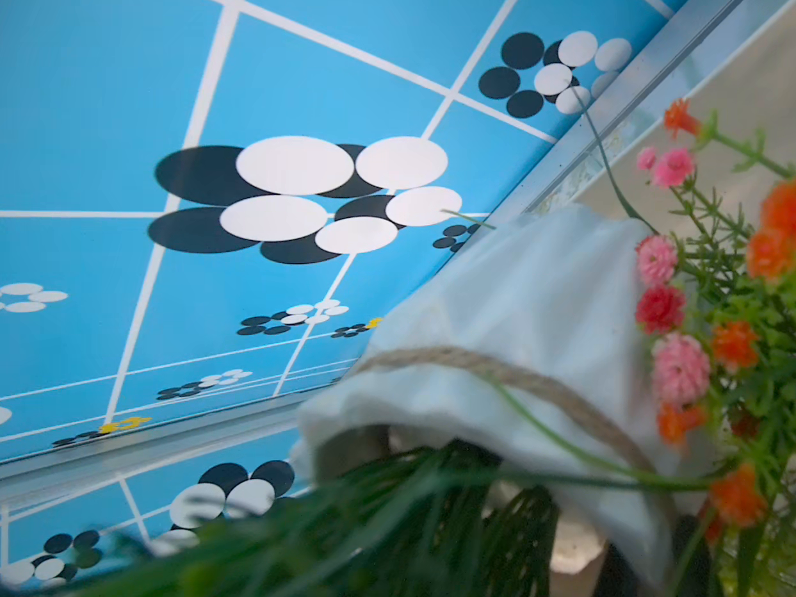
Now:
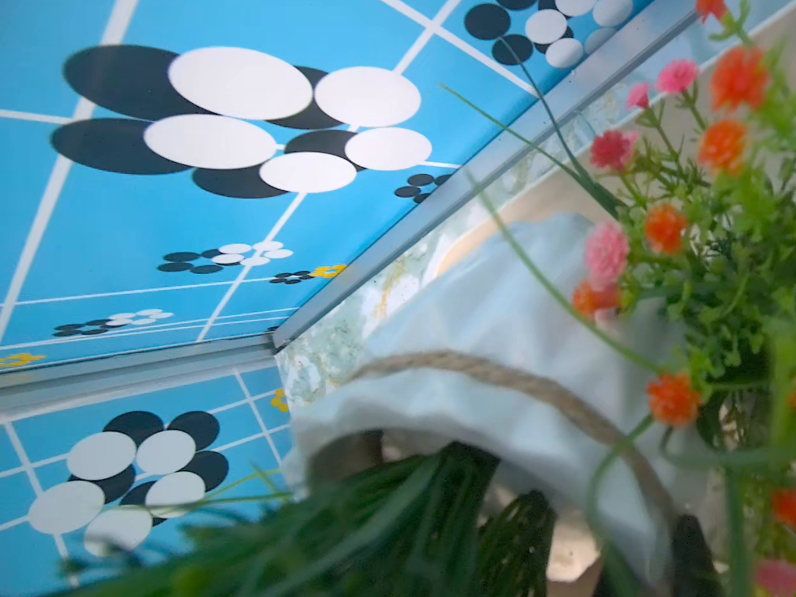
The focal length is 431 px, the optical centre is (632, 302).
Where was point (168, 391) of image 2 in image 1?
[251, 443]
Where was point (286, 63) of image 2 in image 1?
[330, 143]
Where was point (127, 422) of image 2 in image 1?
[218, 473]
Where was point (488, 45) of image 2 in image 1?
[502, 103]
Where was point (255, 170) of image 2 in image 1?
[311, 238]
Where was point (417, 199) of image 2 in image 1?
[453, 248]
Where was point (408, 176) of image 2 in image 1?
[444, 228]
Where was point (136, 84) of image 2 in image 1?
[212, 177]
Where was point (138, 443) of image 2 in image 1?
[227, 493]
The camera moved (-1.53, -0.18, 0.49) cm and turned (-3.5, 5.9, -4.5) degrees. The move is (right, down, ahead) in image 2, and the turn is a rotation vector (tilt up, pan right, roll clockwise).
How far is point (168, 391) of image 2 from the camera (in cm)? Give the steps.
Same point in image 1: (251, 443)
Lens distortion: small, but non-square pixels can throw off triangulation
Estimated depth ≈ 53.5 cm
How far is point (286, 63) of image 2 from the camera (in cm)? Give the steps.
Same point in image 1: (330, 143)
Lens distortion: small, but non-square pixels can throw off triangulation
Estimated depth ≈ 21.7 cm
